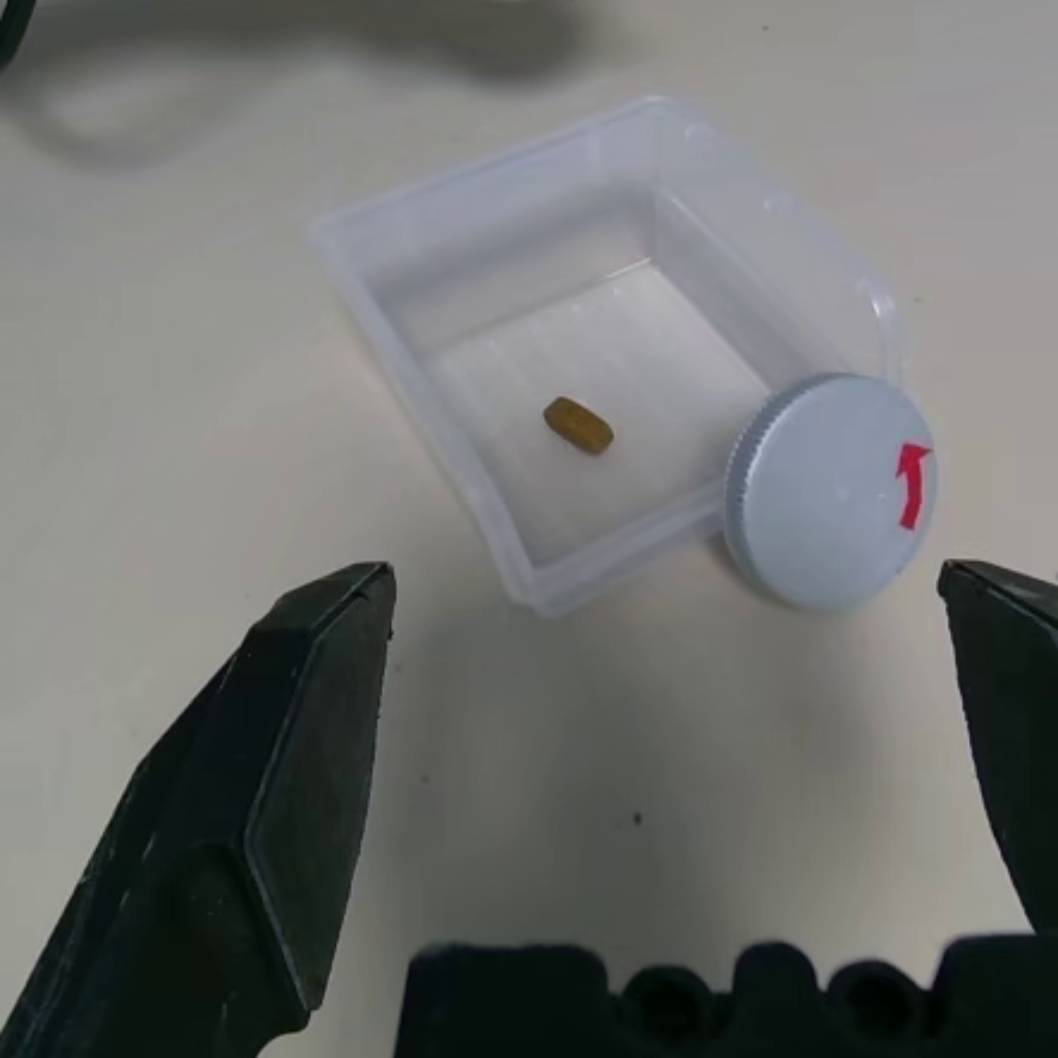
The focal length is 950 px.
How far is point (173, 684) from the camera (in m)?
0.22
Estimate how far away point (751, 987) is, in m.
0.06
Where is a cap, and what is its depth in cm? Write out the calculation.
Location: (834, 464)
Edges: (831, 376), (831, 610)
Size in the image = 610 - 376 = 234 px
Real size ≈ 5.0 cm
Distance = focal length × real size / size in the image = 950 × 5.0 / 234 = 20.3 cm
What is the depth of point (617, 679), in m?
0.21
